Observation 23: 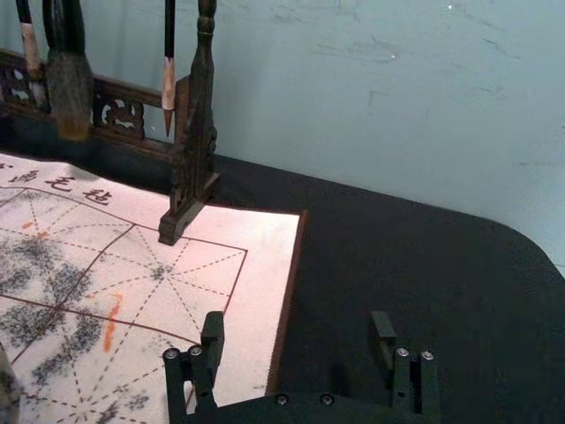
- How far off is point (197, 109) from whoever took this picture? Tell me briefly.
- The range from the camera to point (197, 109) is 265 millimetres.
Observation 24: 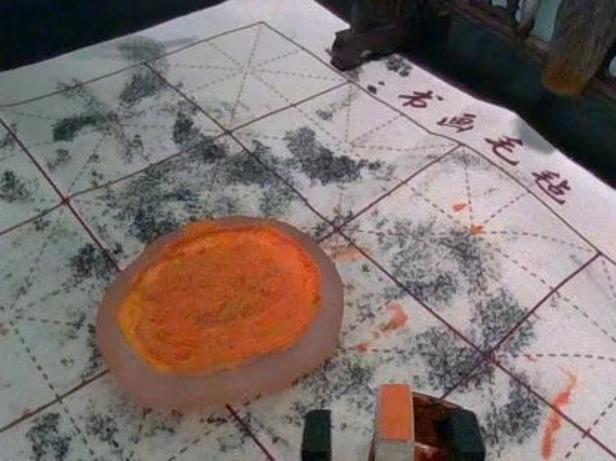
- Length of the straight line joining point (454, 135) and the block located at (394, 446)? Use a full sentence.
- In the real scene, point (454, 135) and the block located at (394, 446) are separated by 245 millimetres, point to point.
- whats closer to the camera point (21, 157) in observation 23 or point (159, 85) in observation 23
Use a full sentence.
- Measured from the camera, the closer of point (21, 157) in observation 23 and point (159, 85) in observation 23 is point (21, 157) in observation 23.
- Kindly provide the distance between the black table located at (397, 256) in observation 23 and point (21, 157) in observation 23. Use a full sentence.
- The straight-line distance between the black table located at (397, 256) in observation 23 and point (21, 157) in observation 23 is 386 millimetres.
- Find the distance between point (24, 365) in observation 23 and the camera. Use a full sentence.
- From the look of it, point (24, 365) in observation 23 is 190 millimetres from the camera.
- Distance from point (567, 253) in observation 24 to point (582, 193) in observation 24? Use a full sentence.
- distance from point (582, 193) in observation 24 to point (567, 253) in observation 24 is roughly 53 millimetres
